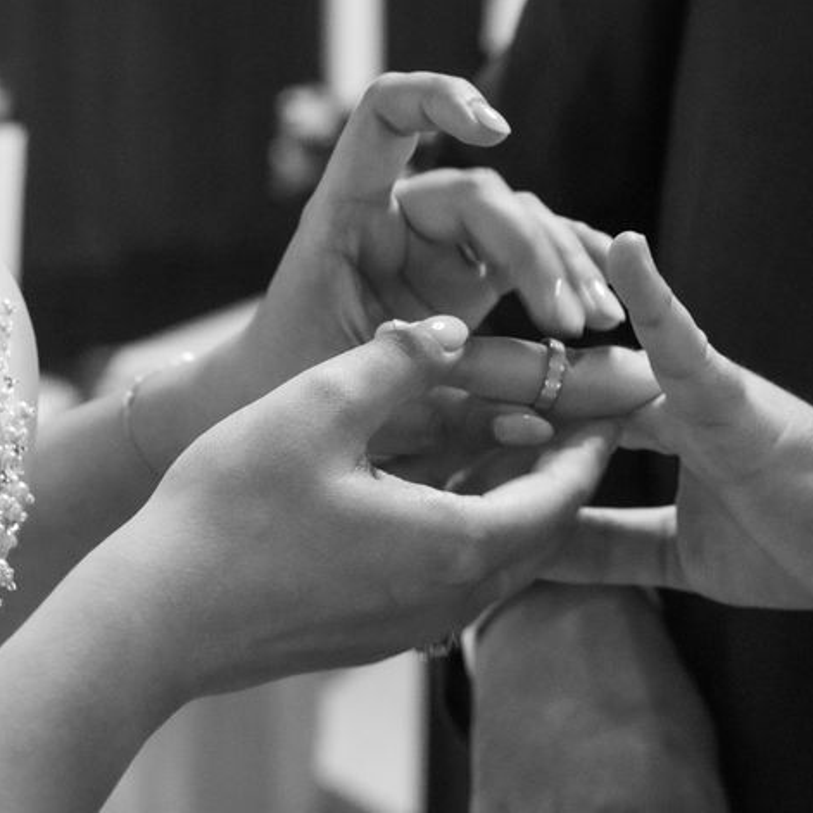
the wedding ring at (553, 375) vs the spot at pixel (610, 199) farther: The spot at pixel (610, 199)
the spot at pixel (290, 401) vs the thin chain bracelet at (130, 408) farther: The thin chain bracelet at (130, 408)
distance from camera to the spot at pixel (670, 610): 87.3 cm
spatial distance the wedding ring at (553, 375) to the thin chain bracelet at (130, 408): 14.6 cm
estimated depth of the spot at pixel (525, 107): 88.0 cm
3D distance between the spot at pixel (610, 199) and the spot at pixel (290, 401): 25.9 cm
